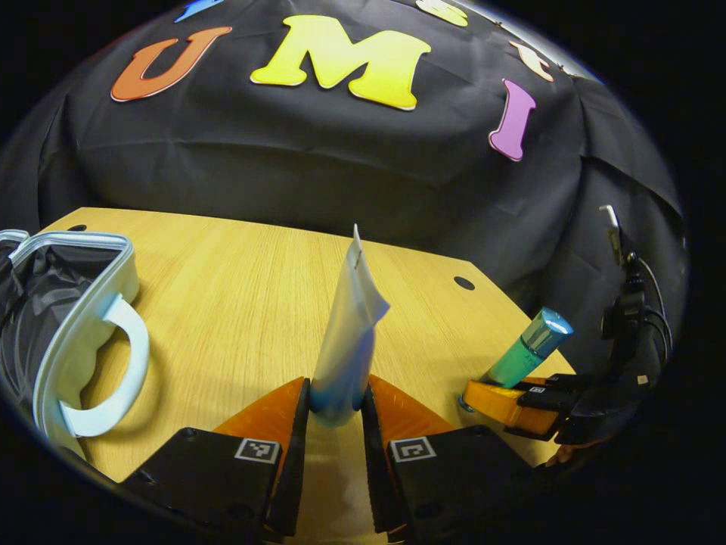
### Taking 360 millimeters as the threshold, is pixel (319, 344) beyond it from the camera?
no

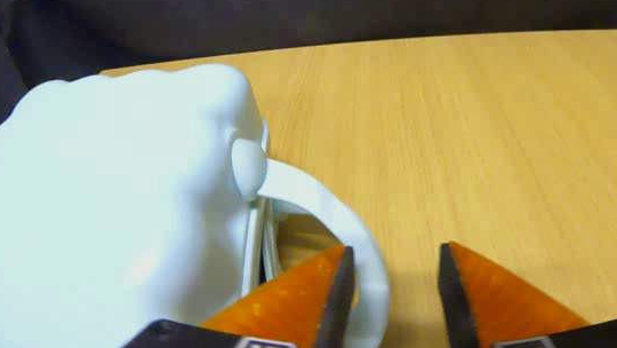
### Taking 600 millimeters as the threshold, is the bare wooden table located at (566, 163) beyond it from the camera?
no

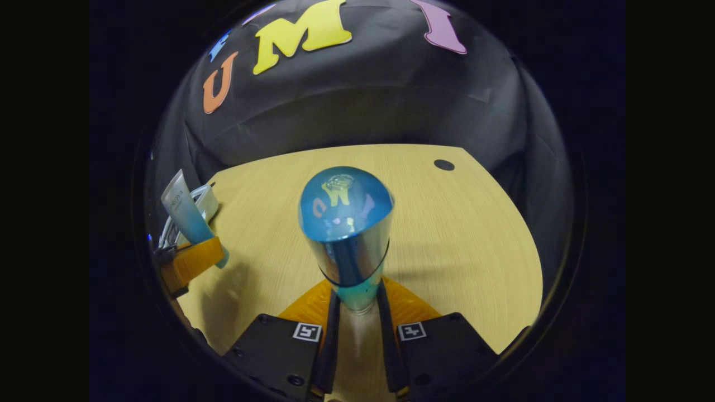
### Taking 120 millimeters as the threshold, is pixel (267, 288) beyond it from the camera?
yes

